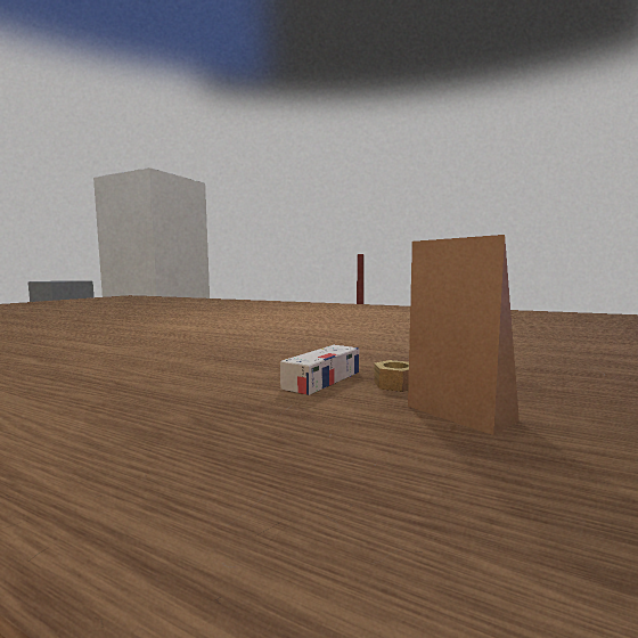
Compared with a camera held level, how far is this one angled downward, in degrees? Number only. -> 7
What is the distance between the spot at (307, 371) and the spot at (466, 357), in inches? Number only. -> 4.6
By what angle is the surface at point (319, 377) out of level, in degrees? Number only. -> 90
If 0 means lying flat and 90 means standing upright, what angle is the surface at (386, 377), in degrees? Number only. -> 90
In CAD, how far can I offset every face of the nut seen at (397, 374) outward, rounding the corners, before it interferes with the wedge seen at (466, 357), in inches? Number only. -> 0.9
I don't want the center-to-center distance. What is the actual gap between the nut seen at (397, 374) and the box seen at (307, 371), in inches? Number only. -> 1.0
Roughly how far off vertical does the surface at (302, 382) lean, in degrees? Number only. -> 0
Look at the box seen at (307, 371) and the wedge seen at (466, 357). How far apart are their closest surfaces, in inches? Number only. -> 2.8
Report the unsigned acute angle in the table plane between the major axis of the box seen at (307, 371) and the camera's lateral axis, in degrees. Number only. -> 56
